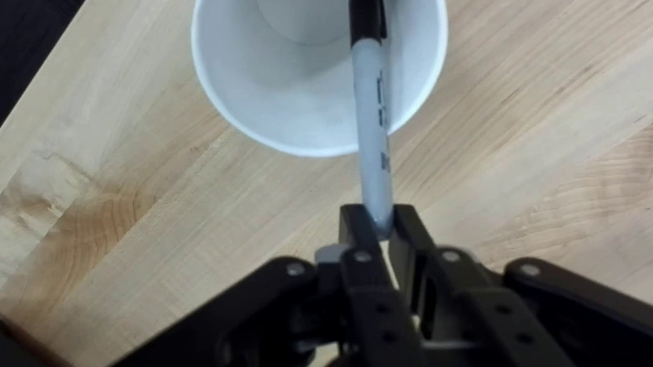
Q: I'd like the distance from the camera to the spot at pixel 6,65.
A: 1186 millimetres, roughly.
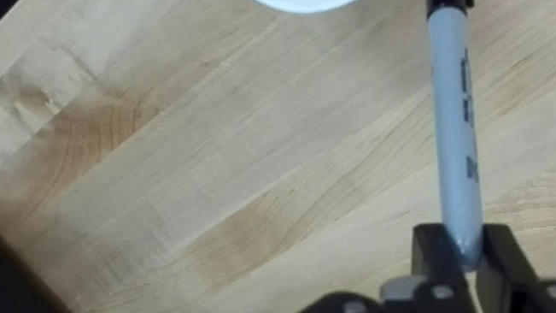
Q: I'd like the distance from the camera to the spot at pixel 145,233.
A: 478 millimetres, roughly.
